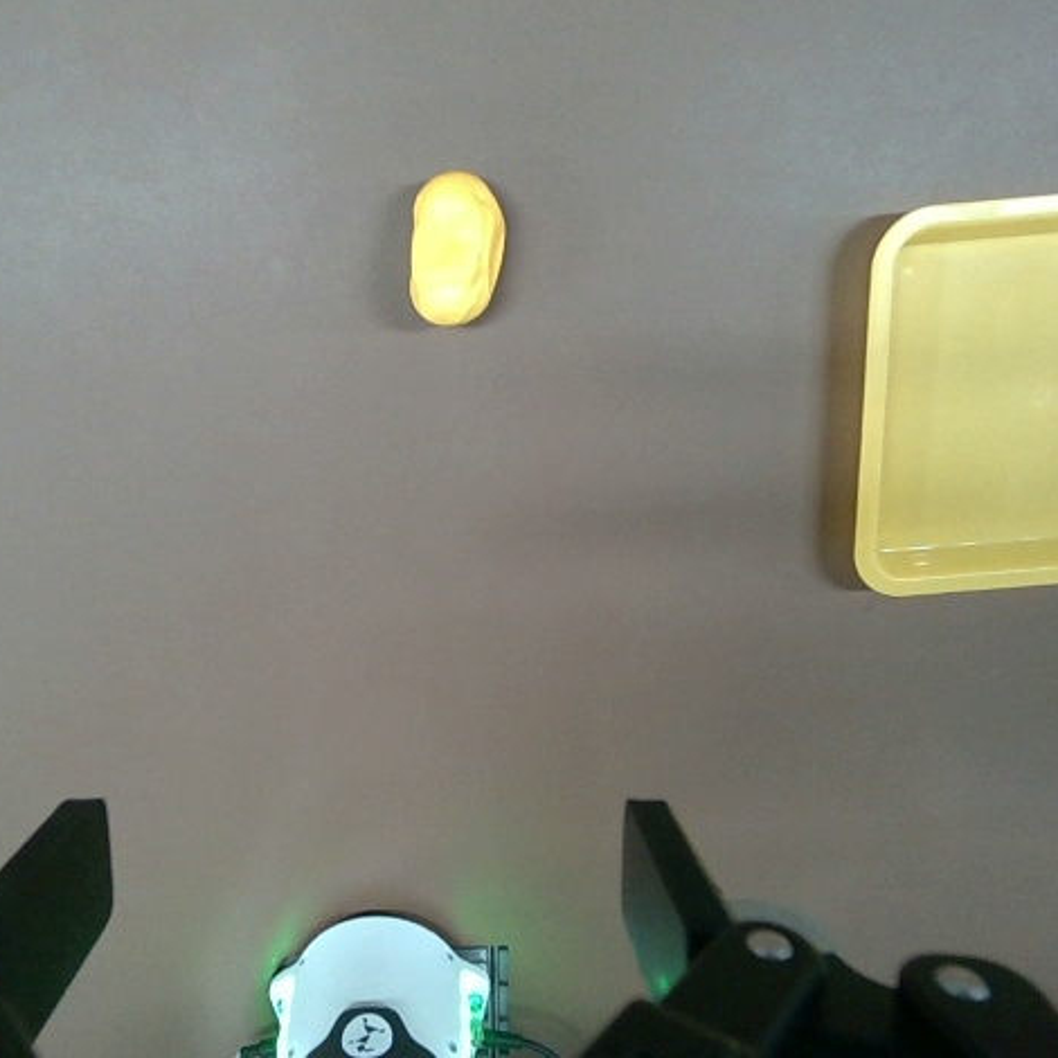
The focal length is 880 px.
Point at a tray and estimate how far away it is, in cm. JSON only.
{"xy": [998, 406], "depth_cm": 59.7}
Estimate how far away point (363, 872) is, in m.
0.717
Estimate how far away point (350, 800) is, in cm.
69.8
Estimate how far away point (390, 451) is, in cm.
61.9
